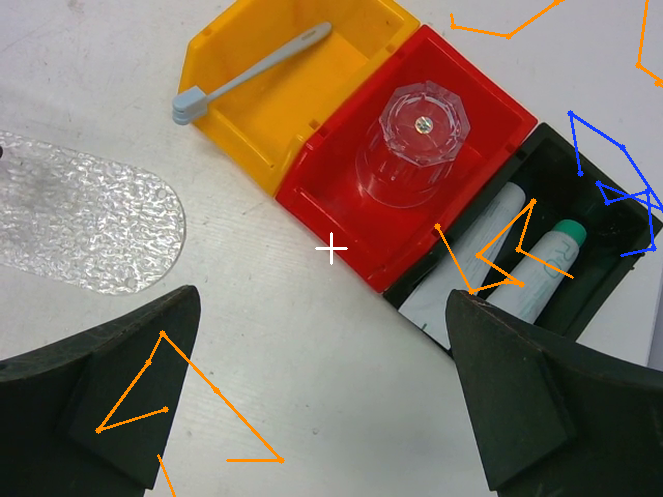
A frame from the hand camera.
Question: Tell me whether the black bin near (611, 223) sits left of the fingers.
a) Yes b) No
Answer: b

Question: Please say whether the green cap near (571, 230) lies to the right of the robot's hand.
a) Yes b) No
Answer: a

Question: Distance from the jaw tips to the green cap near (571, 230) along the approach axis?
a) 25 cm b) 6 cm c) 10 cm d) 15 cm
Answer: d

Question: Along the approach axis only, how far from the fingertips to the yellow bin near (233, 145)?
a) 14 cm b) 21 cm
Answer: b

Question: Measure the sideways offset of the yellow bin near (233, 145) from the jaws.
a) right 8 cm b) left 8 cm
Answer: b

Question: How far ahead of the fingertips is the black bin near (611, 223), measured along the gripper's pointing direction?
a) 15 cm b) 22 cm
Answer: a

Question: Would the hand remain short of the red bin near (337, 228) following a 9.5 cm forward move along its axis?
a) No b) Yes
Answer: b

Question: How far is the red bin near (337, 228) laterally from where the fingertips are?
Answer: Right 1 cm.

